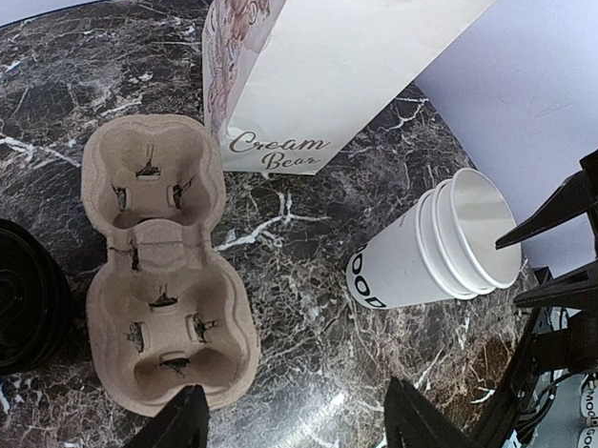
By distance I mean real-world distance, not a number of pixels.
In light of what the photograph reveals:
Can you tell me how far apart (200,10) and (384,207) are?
35.8cm

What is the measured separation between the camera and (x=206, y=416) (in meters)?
0.077

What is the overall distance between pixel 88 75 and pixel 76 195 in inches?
5.50

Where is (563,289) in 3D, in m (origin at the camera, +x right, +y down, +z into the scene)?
(0.168, 0.041, 0.158)

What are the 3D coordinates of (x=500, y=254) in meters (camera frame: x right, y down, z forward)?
(0.146, 0.022, 0.206)

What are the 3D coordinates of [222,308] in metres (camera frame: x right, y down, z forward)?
(-0.050, 0.055, 0.206)

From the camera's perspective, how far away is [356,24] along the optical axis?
0.161 m

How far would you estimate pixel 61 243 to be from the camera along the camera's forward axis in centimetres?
20.3

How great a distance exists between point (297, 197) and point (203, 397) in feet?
0.802

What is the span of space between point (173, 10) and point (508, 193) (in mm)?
650

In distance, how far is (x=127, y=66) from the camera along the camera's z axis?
0.940 ft

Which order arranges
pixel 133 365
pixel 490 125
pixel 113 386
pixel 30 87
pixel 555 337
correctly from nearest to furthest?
pixel 113 386, pixel 133 365, pixel 30 87, pixel 555 337, pixel 490 125

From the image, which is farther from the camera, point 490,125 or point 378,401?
point 490,125

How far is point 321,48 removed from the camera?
0.575 feet

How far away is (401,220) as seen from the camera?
0.235m

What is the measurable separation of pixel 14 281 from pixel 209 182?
15.3 cm

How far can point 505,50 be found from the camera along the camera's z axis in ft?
1.462

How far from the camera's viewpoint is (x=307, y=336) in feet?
0.869

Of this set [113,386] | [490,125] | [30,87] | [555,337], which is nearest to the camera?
[113,386]

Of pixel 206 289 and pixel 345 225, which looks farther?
pixel 345 225

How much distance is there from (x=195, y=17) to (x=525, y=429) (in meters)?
0.750

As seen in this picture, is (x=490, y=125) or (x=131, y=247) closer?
(x=131, y=247)

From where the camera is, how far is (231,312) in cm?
20.5
